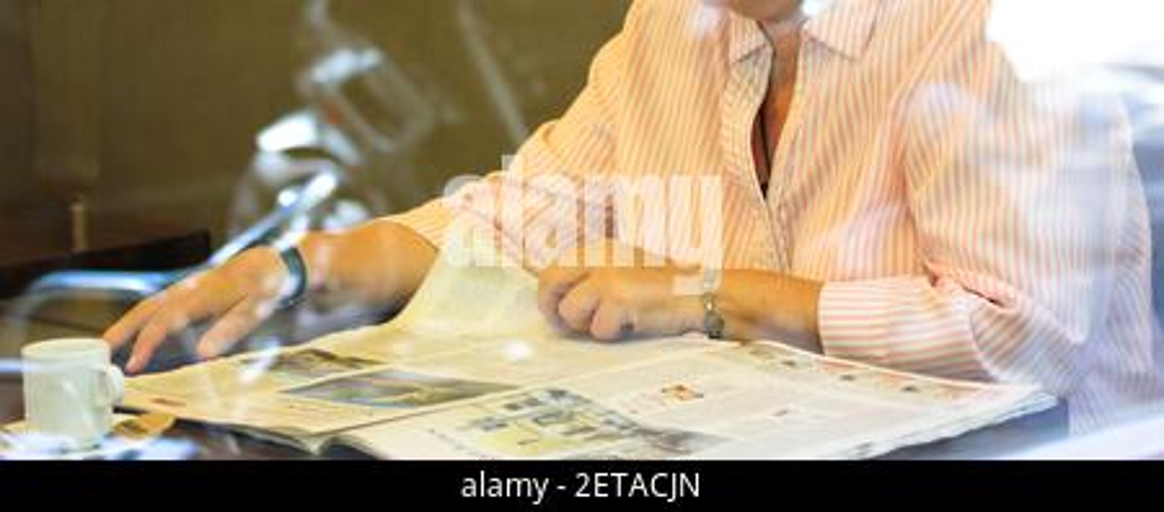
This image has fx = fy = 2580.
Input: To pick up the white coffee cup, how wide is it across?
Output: 0.07 m.
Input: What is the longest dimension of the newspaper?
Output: 0.55 m.
